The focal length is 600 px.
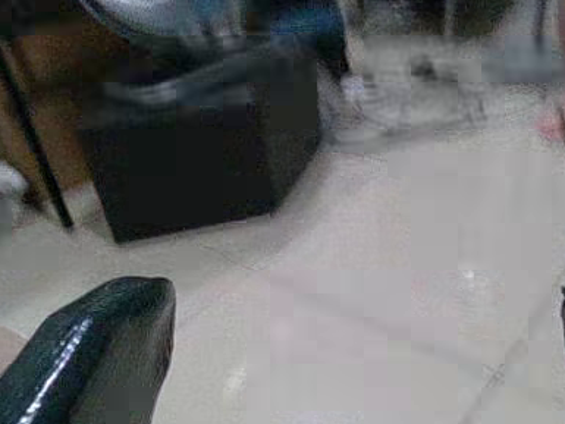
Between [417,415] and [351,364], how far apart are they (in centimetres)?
13.8

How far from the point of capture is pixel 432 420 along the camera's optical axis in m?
0.857

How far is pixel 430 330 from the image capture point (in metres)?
0.991

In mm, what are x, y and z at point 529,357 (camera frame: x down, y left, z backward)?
(234, -396, -924)

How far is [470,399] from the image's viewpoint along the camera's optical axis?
87.6cm

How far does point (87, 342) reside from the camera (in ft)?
0.245

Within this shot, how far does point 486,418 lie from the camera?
33.29 inches

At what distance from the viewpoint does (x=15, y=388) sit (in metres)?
0.068

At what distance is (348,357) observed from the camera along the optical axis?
3.177 feet

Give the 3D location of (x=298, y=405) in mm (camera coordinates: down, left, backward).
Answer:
(298, -25, -904)

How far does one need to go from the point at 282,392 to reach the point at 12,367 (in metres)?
0.895

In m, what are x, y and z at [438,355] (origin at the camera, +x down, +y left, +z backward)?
(0.235, -0.254, -0.949)

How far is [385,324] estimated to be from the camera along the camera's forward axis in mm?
1016

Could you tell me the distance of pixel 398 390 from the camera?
904mm
